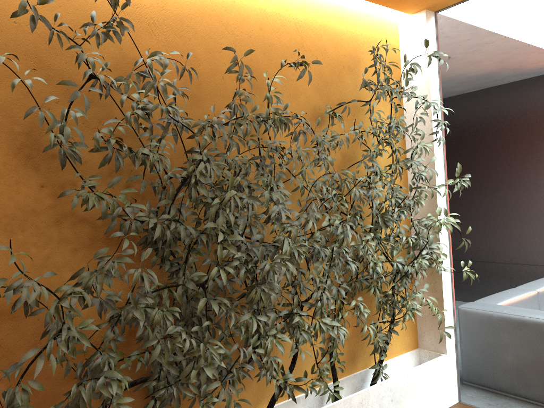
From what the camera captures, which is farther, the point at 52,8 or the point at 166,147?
the point at 166,147

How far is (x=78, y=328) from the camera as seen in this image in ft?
5.94

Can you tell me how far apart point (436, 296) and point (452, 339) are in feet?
1.15

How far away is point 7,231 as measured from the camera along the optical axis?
203 centimetres

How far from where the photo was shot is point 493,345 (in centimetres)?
370

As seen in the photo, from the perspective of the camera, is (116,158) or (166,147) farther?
(166,147)

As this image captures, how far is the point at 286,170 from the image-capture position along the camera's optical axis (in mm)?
2977

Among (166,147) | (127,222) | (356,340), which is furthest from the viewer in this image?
(356,340)

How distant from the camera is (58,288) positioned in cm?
169

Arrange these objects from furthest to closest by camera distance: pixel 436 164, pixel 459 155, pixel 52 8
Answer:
pixel 459 155 > pixel 436 164 > pixel 52 8

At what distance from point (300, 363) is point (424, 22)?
8.62 feet

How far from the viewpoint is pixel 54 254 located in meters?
2.14

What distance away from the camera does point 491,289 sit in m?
6.55

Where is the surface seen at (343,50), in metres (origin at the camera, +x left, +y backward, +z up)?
(-0.51, -3.34, 1.09)

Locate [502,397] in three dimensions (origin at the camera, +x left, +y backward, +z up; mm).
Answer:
(-1790, -3661, -1505)

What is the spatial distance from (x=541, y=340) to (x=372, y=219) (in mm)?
1580

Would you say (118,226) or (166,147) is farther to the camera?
(166,147)

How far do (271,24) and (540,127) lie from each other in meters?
4.51

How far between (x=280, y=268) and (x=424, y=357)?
6.69 ft

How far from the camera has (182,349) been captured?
98.5 inches

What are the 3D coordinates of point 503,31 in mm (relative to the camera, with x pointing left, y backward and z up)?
(-2087, -4250, 1555)

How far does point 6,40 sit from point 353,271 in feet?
6.94

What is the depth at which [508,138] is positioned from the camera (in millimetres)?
6248
